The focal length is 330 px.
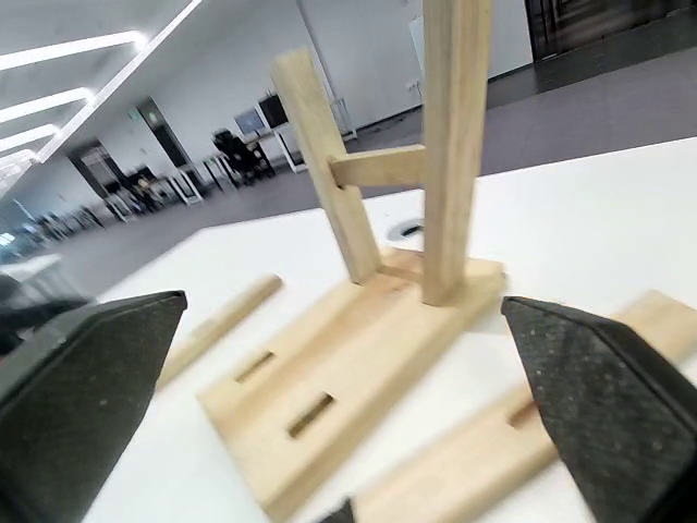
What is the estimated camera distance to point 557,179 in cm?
38.7

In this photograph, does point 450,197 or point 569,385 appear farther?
point 450,197

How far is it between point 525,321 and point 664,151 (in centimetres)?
41.5

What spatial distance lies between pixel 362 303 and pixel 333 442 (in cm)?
12.8

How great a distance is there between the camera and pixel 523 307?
0.083 meters

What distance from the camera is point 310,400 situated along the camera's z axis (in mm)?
231

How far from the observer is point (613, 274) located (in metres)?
0.244

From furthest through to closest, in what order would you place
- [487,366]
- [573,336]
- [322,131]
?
[322,131] → [487,366] → [573,336]

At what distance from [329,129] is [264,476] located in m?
0.269

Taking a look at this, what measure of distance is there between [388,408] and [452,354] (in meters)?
0.063

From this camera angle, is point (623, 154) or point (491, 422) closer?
point (491, 422)

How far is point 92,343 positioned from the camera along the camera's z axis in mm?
61

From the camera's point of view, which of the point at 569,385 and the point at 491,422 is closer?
the point at 569,385

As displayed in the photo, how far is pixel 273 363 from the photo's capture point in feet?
0.925

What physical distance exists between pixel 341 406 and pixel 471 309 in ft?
0.402

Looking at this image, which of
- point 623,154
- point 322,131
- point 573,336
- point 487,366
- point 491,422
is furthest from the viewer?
point 623,154

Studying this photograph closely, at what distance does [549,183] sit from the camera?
1.269 ft

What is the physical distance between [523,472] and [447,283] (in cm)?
12.9

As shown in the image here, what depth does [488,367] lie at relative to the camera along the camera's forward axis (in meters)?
0.223

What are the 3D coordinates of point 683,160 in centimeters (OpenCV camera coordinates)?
(32.8, -11.7, 31.7)

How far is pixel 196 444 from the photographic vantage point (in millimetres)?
271

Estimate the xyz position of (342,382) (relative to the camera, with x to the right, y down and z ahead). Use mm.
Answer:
(-3, 73, 233)

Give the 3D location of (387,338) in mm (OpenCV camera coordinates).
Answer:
(31, 44, 252)
